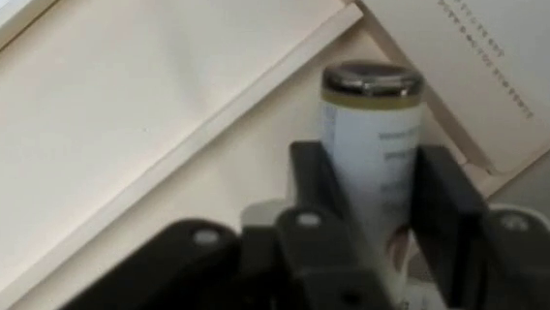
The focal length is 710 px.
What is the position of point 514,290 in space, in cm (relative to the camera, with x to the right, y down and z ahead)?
(3.4, 1.9, 10.5)

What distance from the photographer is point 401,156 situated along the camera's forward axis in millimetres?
162

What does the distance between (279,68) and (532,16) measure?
114 mm

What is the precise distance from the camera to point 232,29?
0.980 ft

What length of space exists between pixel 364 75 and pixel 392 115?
12 millimetres

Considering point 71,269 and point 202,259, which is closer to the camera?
point 202,259

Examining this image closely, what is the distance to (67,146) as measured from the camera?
0.991 feet

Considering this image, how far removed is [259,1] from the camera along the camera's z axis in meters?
0.30

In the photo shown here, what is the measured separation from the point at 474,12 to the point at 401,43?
0.05 m

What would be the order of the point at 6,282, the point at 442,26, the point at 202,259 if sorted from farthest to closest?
1. the point at 6,282
2. the point at 442,26
3. the point at 202,259

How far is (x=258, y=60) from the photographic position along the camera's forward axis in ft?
0.99

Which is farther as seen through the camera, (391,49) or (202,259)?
(391,49)

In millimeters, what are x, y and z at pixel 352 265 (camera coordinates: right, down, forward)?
(12, 17, 114)

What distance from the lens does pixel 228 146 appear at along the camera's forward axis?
1.016 feet

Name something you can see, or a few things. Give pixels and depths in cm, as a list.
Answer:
- pale wooden tray (76,119): 30.0 cm
- small white bottle (373,126): 15.9 cm

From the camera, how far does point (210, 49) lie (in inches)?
11.79

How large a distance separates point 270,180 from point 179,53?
0.224 feet

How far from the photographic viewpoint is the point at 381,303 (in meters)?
0.10
